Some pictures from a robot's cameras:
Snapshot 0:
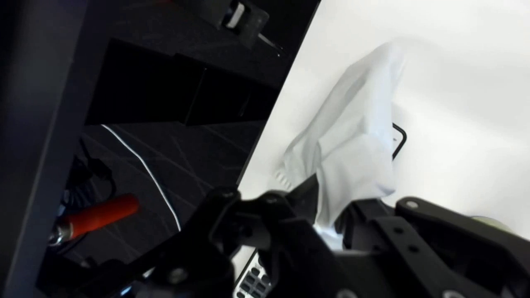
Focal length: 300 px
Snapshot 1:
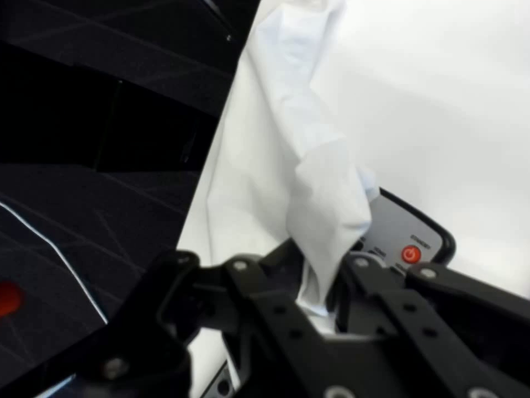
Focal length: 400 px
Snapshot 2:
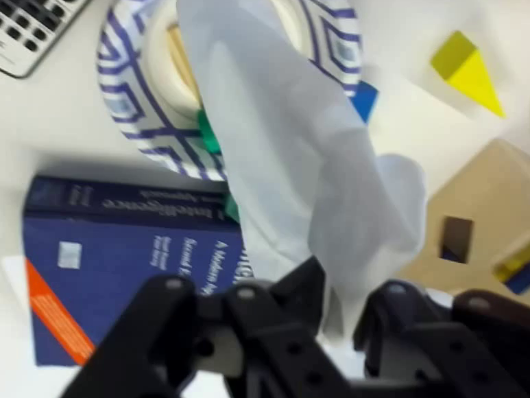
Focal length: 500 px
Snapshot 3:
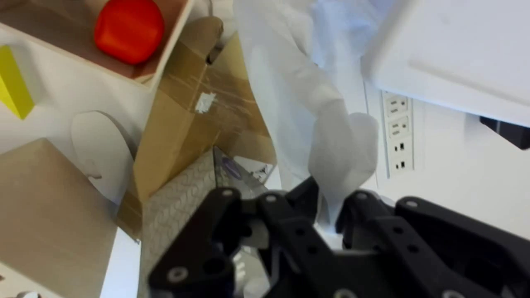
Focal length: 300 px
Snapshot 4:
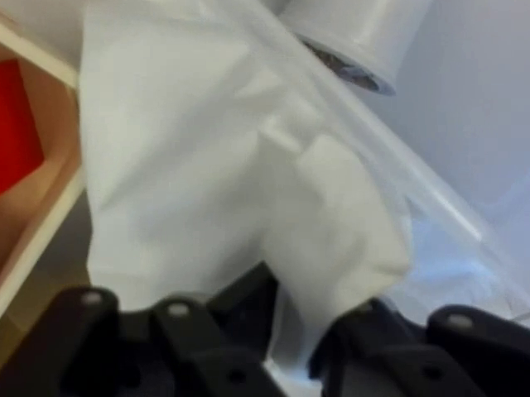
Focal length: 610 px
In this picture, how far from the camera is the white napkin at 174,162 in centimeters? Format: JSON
{"answer_cm": 16.3}
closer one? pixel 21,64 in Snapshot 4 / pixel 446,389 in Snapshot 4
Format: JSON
{"answer": "pixel 446,389 in Snapshot 4"}
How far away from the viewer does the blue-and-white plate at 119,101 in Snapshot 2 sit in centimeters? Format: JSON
{"answer_cm": 29.5}
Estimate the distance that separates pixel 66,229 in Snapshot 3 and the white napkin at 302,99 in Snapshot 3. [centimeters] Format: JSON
{"answer_cm": 29.3}
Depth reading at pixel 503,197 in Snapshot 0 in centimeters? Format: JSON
{"answer_cm": 22.3}
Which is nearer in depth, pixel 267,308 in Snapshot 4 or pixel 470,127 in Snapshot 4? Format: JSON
{"answer": "pixel 267,308 in Snapshot 4"}
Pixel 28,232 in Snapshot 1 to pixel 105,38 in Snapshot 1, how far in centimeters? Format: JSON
{"answer_cm": 63.6}
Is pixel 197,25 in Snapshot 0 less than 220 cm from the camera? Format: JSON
{"answer": true}
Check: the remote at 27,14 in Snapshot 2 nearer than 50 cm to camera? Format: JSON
{"answer": true}
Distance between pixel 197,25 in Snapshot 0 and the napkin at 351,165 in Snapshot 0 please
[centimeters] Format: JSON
{"answer_cm": 116.3}
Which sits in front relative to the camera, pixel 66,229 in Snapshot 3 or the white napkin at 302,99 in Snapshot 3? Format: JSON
{"answer": "white napkin at 302,99 in Snapshot 3"}
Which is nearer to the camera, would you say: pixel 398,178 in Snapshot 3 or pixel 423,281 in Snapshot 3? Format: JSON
{"answer": "pixel 423,281 in Snapshot 3"}
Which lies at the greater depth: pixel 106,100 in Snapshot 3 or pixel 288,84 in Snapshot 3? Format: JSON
{"answer": "pixel 106,100 in Snapshot 3"}
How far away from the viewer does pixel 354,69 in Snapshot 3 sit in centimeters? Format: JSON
{"answer_cm": 36.9}
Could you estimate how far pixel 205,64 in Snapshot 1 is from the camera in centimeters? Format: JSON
{"answer_cm": 106.1}
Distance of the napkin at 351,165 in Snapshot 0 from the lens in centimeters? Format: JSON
{"answer_cm": 13.7}
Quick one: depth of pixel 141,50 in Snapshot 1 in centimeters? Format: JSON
{"answer_cm": 108.8}
